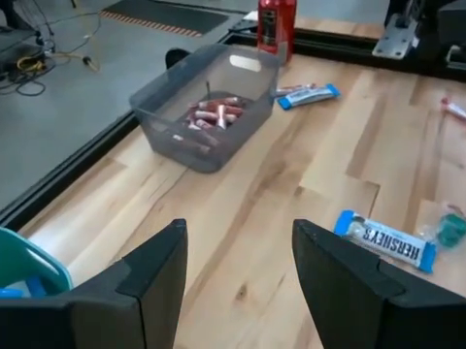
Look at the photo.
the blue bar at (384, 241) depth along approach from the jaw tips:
178 mm.
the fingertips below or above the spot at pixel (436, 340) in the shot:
Above.
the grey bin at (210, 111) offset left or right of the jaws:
15 mm to the left.
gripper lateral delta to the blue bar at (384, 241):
163 mm to the right.
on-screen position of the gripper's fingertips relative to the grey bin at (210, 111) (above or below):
Below.
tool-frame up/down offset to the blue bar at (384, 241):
113 mm down.
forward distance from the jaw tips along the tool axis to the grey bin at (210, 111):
400 mm.
